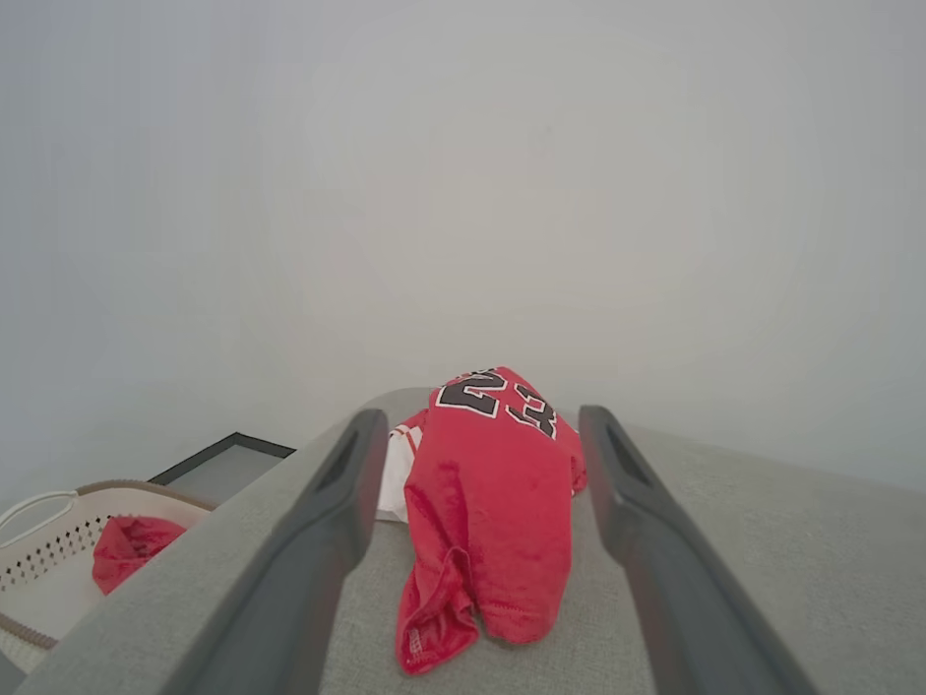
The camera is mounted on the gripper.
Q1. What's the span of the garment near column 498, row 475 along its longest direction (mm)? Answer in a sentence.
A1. End to end, the garment near column 498, row 475 spans about 180 mm.

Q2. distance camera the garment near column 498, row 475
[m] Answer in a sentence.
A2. The distance between the lens and the garment near column 498, row 475 is 0.289 m.

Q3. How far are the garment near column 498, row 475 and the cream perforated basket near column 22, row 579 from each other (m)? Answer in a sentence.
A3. The distance from the garment near column 498, row 475 to the cream perforated basket near column 22, row 579 is 0.688 m.

